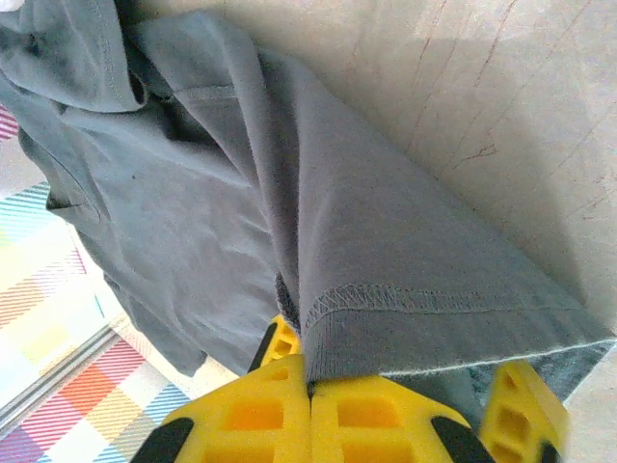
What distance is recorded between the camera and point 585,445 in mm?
242

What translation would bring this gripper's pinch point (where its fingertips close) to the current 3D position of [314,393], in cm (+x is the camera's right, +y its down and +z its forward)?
(0.0, -0.5, -2.2)

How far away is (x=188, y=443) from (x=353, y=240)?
6.8 cm

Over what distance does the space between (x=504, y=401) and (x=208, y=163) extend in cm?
20.6

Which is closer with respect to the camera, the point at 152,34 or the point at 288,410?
the point at 288,410

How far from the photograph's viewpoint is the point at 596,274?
0.176 meters

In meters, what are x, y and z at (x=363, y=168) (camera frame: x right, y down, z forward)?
(0.020, -0.023, 0.140)

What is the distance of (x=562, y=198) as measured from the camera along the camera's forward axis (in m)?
0.166

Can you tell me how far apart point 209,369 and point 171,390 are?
35.1cm

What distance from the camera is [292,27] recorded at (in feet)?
0.631

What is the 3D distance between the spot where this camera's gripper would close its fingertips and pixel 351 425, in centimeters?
2.2

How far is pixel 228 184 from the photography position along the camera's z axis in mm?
261

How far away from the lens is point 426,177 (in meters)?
0.161

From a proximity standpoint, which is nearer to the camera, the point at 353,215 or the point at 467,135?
the point at 353,215

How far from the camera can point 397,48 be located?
0.170 metres

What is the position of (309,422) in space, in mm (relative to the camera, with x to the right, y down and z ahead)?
(0, 32, 63)

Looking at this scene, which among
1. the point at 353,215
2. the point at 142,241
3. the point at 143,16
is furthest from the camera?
the point at 142,241

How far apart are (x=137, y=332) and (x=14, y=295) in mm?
224

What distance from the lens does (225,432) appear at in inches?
2.38

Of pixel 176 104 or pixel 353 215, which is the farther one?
pixel 176 104

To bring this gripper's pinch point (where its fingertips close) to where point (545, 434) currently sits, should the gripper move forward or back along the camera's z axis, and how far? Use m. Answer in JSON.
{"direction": "forward", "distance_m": 0.038}

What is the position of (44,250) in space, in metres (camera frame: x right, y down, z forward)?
(-0.451, 0.033, 0.633)

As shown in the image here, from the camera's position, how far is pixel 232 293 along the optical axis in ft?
1.138

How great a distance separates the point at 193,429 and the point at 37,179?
628 mm

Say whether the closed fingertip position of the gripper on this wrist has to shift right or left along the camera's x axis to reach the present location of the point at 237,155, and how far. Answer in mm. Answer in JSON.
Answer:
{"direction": "left", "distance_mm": 44}

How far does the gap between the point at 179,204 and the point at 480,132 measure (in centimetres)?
24.2

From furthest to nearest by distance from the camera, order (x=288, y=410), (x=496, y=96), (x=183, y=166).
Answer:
(x=183, y=166)
(x=496, y=96)
(x=288, y=410)
